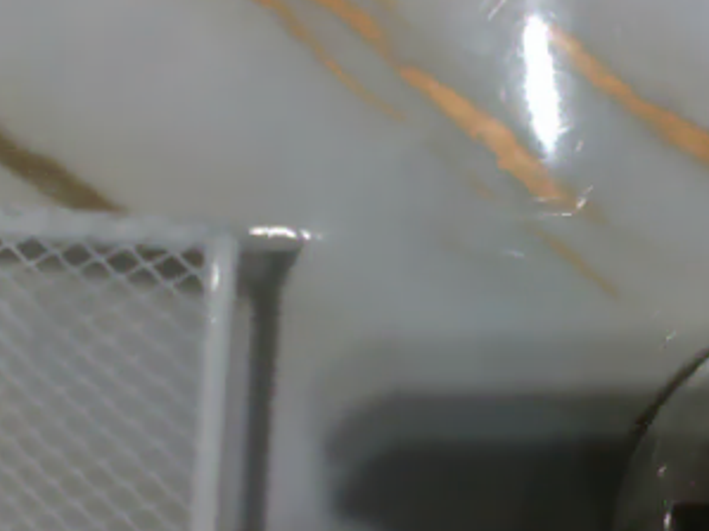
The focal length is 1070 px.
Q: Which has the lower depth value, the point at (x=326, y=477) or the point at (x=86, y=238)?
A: point at (x=86, y=238)
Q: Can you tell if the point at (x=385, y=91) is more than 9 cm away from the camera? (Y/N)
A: Y.
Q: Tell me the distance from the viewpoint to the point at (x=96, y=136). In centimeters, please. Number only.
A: 23.0
